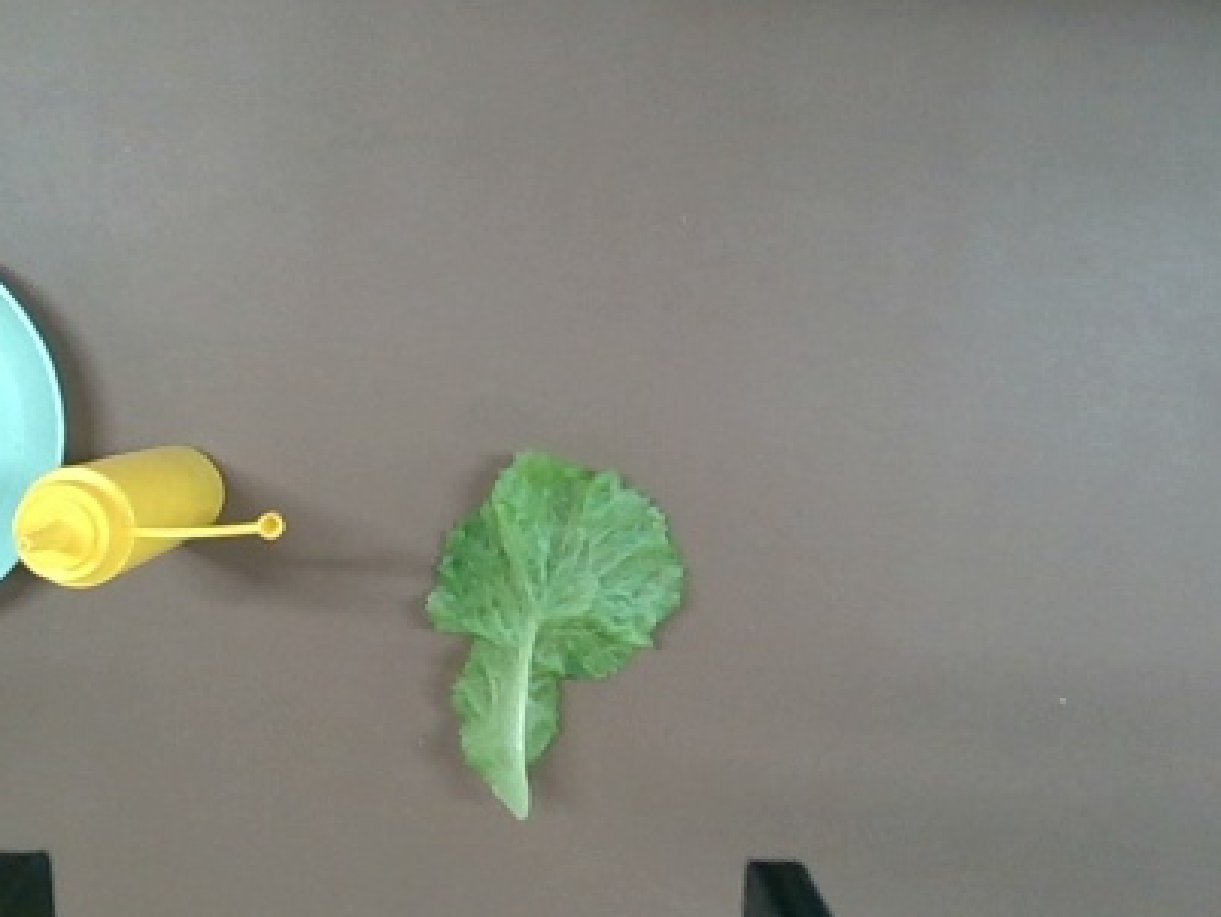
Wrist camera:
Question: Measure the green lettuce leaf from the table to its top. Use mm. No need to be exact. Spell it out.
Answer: thirty-four millimetres

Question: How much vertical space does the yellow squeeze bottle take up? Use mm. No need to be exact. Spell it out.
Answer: one hundred fifty-five millimetres

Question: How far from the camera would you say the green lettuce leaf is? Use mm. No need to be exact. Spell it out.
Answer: five hundred seventy-eight millimetres

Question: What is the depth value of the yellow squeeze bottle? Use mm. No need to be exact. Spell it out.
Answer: four hundred forty-five millimetres

